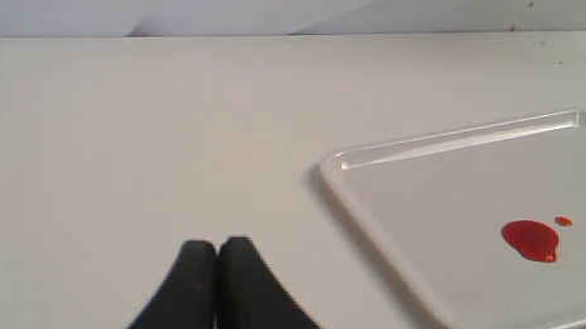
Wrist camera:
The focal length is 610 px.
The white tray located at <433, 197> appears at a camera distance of 0.421 m.
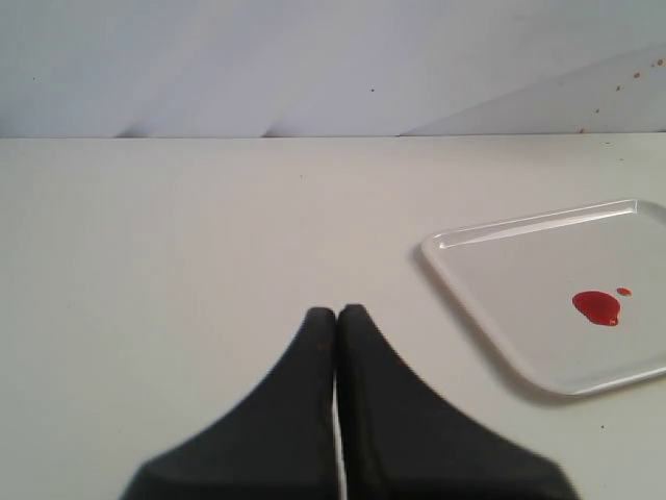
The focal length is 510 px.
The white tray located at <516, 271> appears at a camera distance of 0.421 m.
